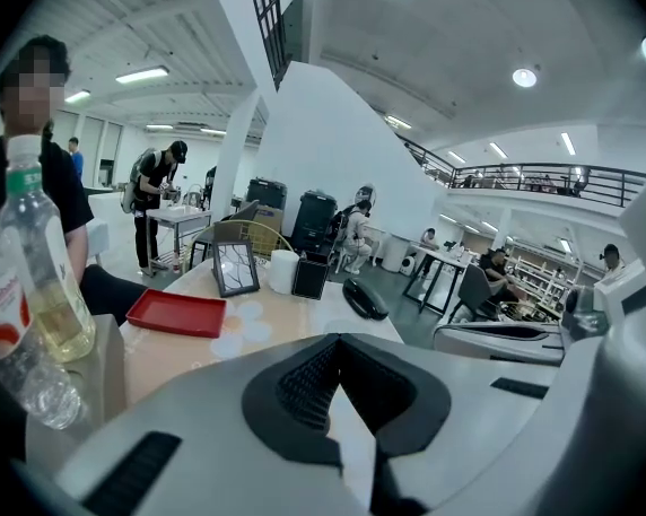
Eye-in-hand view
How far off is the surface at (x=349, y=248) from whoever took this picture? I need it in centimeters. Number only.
225.6
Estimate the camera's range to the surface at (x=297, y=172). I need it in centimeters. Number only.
273.7
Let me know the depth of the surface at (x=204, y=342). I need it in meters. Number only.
0.265
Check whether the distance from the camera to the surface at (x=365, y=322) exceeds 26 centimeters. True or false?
True.
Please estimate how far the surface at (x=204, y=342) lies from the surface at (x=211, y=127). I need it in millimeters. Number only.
5230
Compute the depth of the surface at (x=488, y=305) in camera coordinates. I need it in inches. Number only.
46.0
